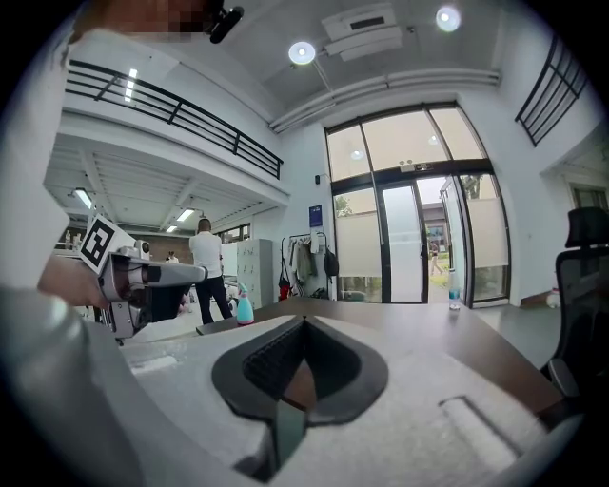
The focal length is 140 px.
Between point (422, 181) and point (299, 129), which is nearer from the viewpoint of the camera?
point (422, 181)

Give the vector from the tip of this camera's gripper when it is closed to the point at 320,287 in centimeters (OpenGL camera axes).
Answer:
(27.3, -75.8, -263.0)

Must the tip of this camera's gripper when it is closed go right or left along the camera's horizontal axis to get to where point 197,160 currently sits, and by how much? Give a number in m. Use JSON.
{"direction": "left", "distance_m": 1.496}

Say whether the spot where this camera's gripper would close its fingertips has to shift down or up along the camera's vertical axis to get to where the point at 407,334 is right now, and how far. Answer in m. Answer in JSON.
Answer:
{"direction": "down", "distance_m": 0.282}

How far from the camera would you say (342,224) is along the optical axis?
2.91 m

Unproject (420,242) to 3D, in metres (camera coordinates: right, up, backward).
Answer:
(1.998, 0.069, -2.166)

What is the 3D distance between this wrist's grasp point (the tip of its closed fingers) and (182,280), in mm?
175

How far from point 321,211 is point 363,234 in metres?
0.94

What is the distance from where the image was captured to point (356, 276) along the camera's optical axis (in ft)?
8.94

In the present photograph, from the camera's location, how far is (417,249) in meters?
2.19

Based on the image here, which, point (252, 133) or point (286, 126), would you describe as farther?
point (286, 126)

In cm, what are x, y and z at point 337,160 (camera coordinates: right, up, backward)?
(70.8, 197.3, -300.5)

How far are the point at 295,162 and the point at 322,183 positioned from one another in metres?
1.01

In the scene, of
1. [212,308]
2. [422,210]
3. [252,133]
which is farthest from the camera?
[212,308]

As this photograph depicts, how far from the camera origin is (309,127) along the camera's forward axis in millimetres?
3103

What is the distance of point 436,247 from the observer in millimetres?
2191

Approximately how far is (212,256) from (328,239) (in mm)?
1959

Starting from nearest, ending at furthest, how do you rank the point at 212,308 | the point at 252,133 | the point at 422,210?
the point at 422,210 → the point at 252,133 → the point at 212,308

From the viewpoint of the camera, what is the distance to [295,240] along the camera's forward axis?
9.315 ft

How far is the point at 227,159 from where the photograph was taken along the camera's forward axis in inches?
73.99

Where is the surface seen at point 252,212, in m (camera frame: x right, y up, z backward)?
(-1.475, 0.916, -3.776)

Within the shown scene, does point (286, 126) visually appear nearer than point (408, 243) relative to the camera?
No

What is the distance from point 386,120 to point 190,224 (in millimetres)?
6694

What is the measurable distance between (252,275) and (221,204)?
2045 millimetres

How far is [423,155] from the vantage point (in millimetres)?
2065

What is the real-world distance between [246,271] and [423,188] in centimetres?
414.0

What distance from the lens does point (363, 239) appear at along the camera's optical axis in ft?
8.80
